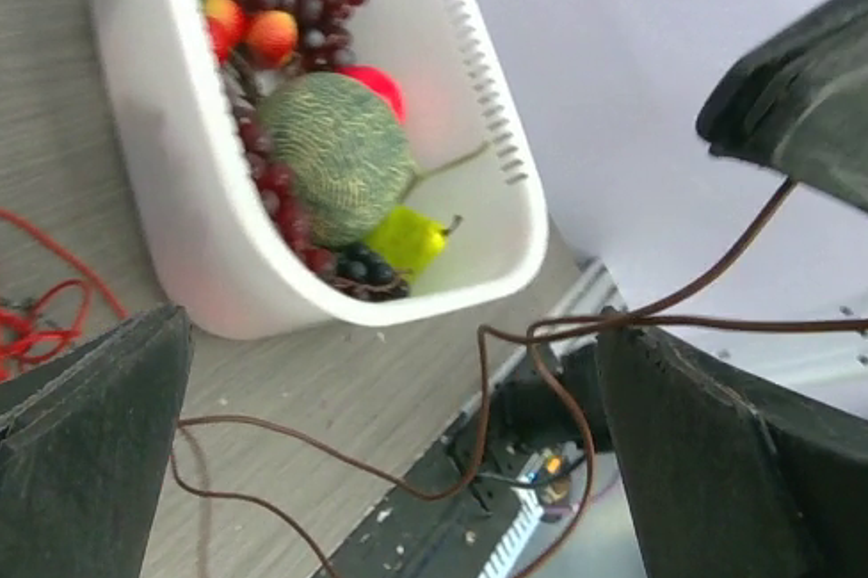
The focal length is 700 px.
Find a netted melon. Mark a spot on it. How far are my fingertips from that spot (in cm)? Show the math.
Where the fingertips would meet: at (391, 317), depth ≈ 14.9 cm
Netted melon: at (344, 146), depth ≈ 44.6 cm
Ahead = object depth − fingertip depth = 44.6 − 14.9 = 29.7 cm
Right of the fingertips ≈ -3.7 cm
Down from the fingertips ≈ -7.2 cm
Total distance = √(ahead² + right² + down²) = √(29.7² + (-3.7)² + (-7.2)²) = 30.8 cm
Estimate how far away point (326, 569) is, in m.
0.463
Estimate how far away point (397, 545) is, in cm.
51.1
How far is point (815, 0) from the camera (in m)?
0.670
